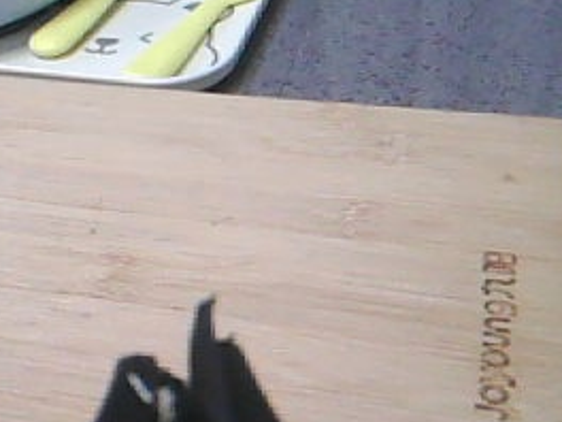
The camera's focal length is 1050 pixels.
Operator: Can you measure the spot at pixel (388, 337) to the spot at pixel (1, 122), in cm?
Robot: 18.9 cm
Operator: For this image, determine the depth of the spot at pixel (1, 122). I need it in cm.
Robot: 41.5 cm
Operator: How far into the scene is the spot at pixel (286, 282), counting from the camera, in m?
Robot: 0.337 m
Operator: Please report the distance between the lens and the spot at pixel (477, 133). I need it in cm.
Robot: 40.3 cm
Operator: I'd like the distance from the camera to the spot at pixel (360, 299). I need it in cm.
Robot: 33.0 cm
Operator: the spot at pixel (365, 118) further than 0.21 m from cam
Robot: yes
